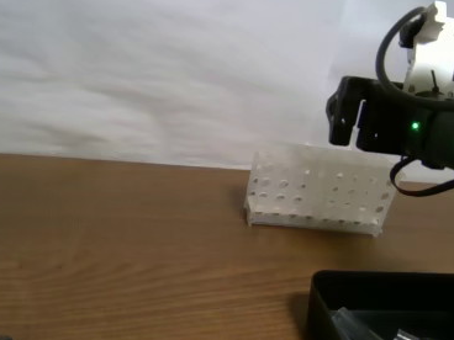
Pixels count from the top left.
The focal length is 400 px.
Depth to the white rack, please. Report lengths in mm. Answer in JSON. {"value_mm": 490}
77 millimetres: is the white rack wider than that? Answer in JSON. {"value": true}
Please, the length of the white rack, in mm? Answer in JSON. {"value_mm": 187}
